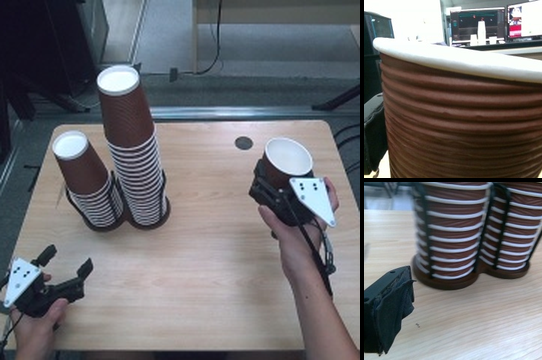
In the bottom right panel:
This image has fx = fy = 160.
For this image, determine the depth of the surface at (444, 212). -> 6.7 in
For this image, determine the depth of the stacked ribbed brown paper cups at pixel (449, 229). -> 7.1 in
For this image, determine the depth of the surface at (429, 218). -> 6.8 in
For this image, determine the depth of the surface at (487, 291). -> 8.9 in
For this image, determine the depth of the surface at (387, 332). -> 2.8 in
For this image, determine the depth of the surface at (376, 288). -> 2.8 in
